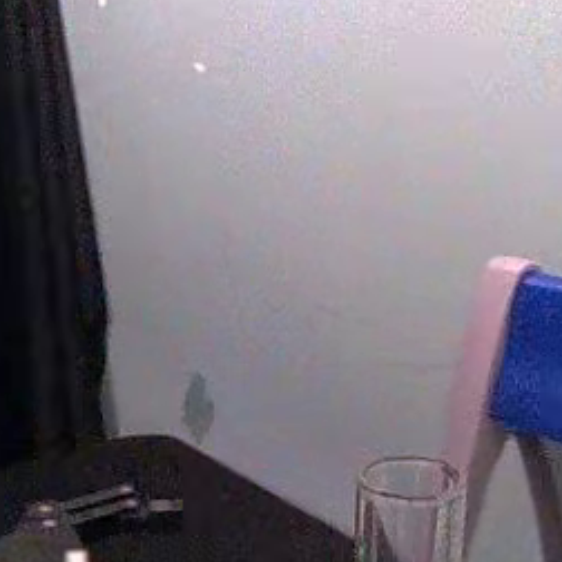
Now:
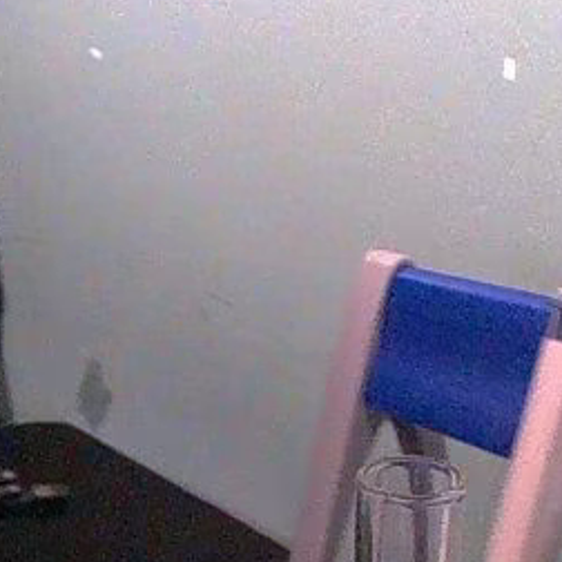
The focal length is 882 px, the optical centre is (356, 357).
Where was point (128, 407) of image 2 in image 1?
[233, 419]
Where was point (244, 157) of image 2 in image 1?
[351, 164]
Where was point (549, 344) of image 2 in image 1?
out of view
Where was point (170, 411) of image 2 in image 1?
[275, 422]
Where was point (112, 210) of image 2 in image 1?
[217, 222]
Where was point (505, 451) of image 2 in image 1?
out of view
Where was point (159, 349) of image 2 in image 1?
[264, 360]
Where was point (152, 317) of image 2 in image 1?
[257, 328]
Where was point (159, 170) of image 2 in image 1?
[264, 181]
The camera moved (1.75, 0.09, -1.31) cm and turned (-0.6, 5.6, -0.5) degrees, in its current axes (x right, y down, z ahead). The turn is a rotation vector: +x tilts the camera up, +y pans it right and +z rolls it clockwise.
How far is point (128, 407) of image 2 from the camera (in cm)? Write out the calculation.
Same point in image 1: (233, 419)
Lens distortion: small
With the camera's turn undone = (233, 419) rotated by (0.6, -5.6, 0.5) degrees = (143, 409)
Shift in x = 143 - 128 = 15 px
Pixels from centre = 143 - 356 = -213 px
Depth = (focal length * move right - pixels from centre * move ahead) / shift = (882 * 1.75 - (-213) * (-1.31)) / 15 = (1543.5 - 279.03) / 15 = 1264.47 / 15 = 84.3 cm
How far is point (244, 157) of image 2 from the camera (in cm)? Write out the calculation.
Same point in image 1: (351, 164)
Lens distortion: small
With the camera's turn undone = (351, 164) rotated by (0.6, -5.6, 0.5) degrees = (266, 153)
Shift in x = 266 - 244 = 22 px
Pixels from centre = 266 - 356 = -90 px
Depth = (focal length * move right - pixels from centre * move ahead) / shift = (882 * 1.75 - (-90) * (-1.31)) / 22 = (1543.5 - 117.9) / 22 = 1425.6 / 22 = 64.8 cm
